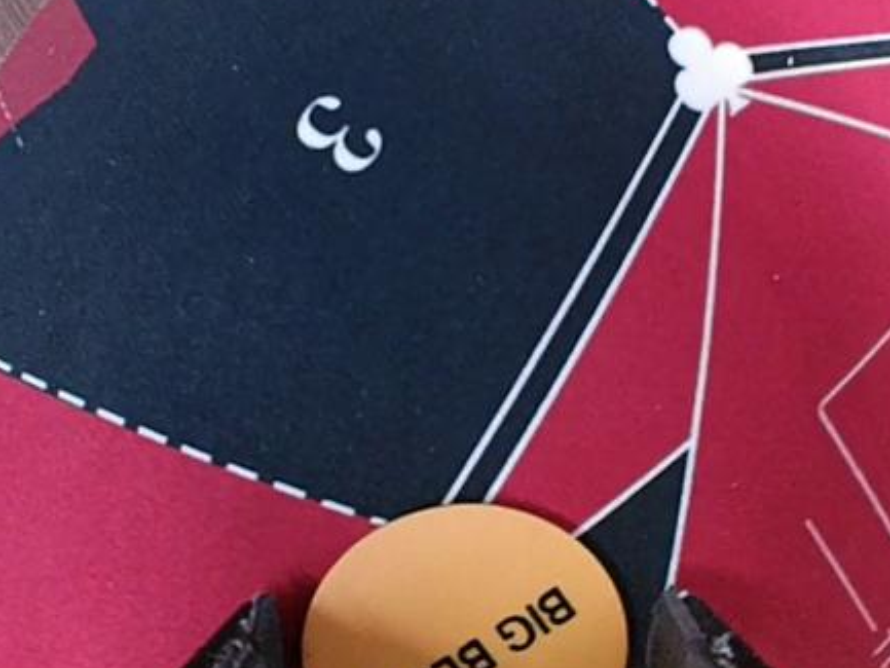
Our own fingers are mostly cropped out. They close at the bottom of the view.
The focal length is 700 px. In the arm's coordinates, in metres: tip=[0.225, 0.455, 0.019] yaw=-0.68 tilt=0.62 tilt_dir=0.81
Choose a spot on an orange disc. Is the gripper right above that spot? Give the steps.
Orange disc: at (465, 634)
Going straight down, the gripper lands at: (472, 636)
Gap right in the picture ≈ -0.001 m
Gap up in the picture ≈ 0.001 m
Picture right, in the arm's axes = (cos(yaw), sin(yaw)) = (cos(-0.68), sin(-0.68)) = (0.778, -0.629)
Picture up, in the arm's axes = (-sin(yaw), cos(yaw)) = (0.629, 0.778)
Move = gap right * picture right + gap up * picture up = -0.001 * (0.778, -0.629) + 0.001 * (0.629, 0.778) = (0.000, 0.001) m
Goal = tip + move = (0.225, 0.455) + (0.000, 0.001) = (0.225, 0.456) m
Distance to move = sqrt(0.000^2 + 0.001^2) = 0.001 m
Lined up (within 0.02 m)? 0.001 < 0.02, so yes
